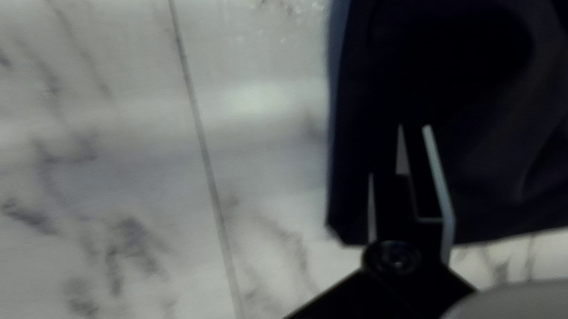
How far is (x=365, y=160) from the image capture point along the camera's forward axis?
1.022 feet

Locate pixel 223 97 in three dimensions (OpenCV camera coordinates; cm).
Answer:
(-2.8, -2.9, 28.9)

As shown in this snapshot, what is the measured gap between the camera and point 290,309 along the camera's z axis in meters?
0.402

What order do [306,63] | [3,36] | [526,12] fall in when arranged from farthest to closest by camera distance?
1. [306,63]
2. [3,36]
3. [526,12]

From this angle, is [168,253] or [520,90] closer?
[520,90]

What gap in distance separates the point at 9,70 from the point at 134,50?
0.165 ft

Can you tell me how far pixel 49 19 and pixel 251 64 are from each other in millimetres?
84

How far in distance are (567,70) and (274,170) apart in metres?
0.152

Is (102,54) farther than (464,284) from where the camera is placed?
Yes

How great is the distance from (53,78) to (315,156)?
12.9 centimetres

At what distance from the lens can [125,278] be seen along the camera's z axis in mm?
357

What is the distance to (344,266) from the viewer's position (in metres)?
0.384

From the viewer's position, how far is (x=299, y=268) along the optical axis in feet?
1.238

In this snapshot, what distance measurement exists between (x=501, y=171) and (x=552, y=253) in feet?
0.606

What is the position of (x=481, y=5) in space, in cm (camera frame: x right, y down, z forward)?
(7.8, -6.1, 23.4)

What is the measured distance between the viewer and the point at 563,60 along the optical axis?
0.239 meters

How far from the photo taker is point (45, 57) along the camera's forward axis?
10.37 inches

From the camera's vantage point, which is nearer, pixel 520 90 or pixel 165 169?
pixel 520 90

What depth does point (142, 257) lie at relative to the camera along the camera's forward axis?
34.8 cm

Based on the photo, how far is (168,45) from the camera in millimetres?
268

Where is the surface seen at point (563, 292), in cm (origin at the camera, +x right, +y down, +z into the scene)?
(3.4, 1.6, 7.2)

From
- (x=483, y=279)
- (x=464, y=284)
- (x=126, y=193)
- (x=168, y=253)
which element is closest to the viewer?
(x=464, y=284)

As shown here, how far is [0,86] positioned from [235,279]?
17.1 centimetres
